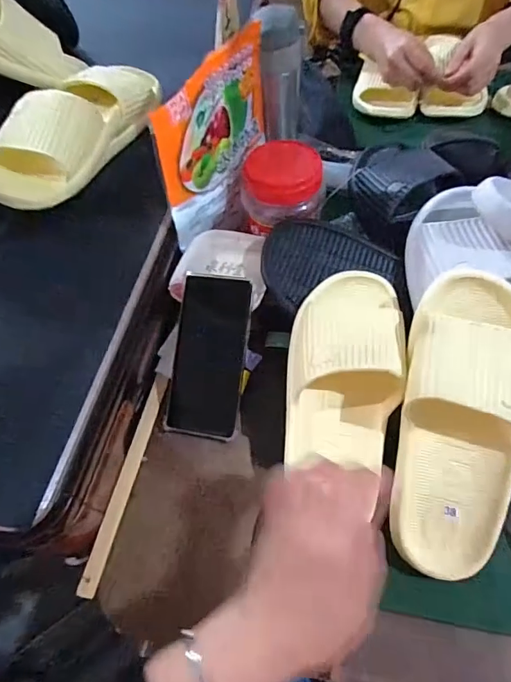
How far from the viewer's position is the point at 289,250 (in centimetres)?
46.1

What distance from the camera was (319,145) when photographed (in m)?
0.618

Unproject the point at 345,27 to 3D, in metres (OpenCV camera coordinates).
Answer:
(0.154, -0.535, 0.742)

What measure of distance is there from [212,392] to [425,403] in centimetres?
20.7

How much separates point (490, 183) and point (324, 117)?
1.102ft

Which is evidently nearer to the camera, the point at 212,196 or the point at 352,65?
the point at 212,196

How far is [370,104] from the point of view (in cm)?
72.7

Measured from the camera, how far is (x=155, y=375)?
1.610 ft

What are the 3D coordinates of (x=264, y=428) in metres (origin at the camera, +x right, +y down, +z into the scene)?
(0.010, 0.102, 0.507)

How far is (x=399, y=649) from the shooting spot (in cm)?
35.1

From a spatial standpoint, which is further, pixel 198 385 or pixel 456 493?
pixel 198 385

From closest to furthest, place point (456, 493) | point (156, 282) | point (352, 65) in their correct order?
point (456, 493) < point (156, 282) < point (352, 65)

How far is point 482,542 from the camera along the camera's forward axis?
35.2 centimetres

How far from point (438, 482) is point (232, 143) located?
395mm

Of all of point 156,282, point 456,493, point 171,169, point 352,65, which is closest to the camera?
point 456,493

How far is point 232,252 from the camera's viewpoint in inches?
19.81

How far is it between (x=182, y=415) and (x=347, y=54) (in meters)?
0.696

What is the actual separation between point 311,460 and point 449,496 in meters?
0.134

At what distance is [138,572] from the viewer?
0.392 meters

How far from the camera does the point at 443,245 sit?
1.386ft

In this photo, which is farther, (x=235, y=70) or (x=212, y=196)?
(x=212, y=196)

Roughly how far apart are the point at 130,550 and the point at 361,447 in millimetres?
233

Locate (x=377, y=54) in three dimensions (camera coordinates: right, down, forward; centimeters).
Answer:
(19.7, -46.4, 70.4)
